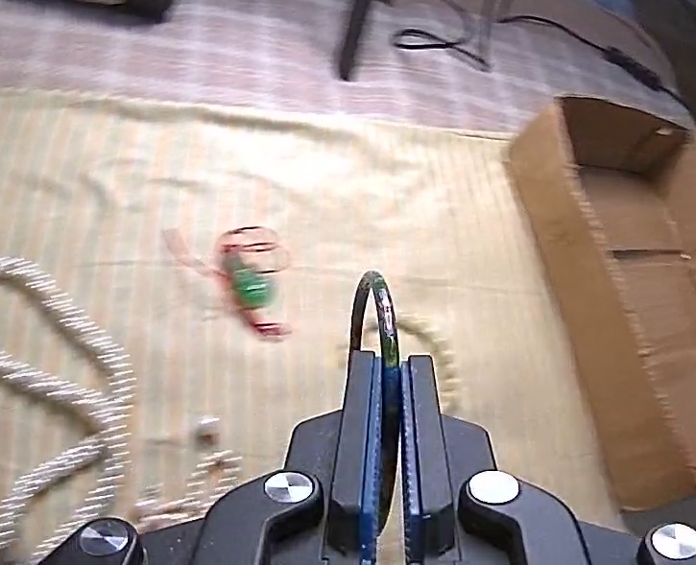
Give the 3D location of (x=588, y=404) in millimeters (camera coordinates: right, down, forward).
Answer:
(138, 73, 319)

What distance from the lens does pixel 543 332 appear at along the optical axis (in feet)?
1.107

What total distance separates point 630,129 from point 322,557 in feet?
1.378

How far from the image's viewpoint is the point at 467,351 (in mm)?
313

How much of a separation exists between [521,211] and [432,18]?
7.68 inches

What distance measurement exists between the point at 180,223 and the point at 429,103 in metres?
0.205

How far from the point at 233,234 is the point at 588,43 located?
17.89 inches

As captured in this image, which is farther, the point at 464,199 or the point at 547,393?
the point at 464,199

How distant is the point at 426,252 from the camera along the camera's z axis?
1.098ft

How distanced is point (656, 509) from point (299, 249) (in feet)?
0.863

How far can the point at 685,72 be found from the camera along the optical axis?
1445 mm

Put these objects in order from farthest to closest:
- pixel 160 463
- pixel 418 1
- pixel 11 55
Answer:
1. pixel 418 1
2. pixel 11 55
3. pixel 160 463

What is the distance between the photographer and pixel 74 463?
0.217 m

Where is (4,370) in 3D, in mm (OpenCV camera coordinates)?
(-147, 41, 222)

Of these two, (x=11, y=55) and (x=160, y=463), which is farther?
(x=11, y=55)

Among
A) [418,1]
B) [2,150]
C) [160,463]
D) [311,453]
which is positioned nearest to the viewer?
[311,453]

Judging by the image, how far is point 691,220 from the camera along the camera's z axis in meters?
0.412

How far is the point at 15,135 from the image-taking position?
27.1 cm

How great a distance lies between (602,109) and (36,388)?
381mm

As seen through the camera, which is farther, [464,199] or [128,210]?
[464,199]

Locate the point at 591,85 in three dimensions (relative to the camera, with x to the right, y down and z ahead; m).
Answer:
(0.229, -0.182, 0.500)

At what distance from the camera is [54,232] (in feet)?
0.854

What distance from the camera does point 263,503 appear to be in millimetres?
72
